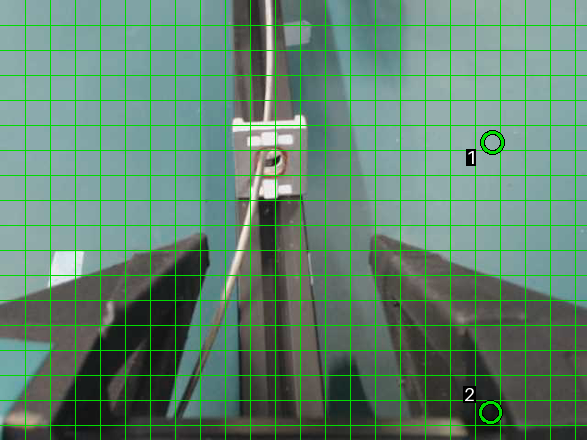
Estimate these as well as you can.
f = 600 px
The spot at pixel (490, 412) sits 7.2cm from the camera.
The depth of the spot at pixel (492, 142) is 23.1cm.
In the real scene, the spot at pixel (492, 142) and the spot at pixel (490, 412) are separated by 17.7cm, point to point.
